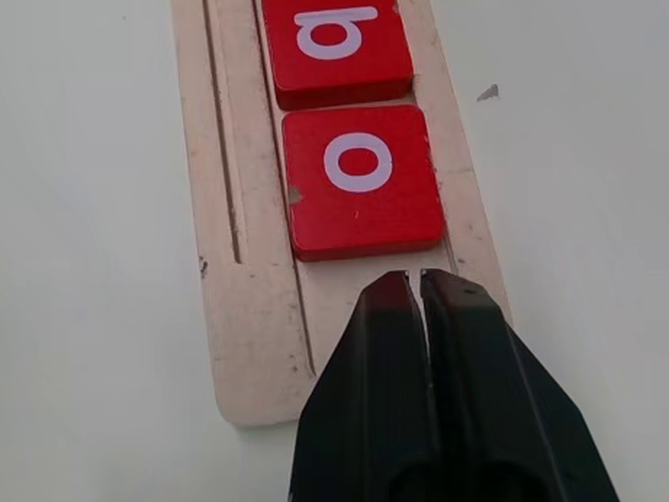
What's farther from the viewpoint: point (501, 334) or point (565, 116)?
point (565, 116)

Depth reading at point (470, 126) (mm)?
129

Range to point (491, 57) (mm)?
134

Compute the depth of point (473, 51) in camera coordinates. (in mm)
134

How far away from the viewer does point (608, 186) sit (mm)?
127

i need the depth for point (74, 251)
(in mm)
117

